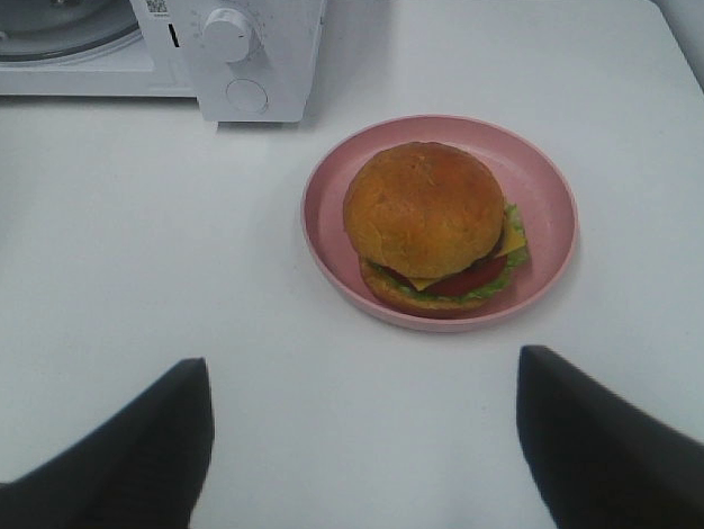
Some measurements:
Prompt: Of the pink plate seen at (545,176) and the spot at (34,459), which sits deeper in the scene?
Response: The pink plate seen at (545,176).

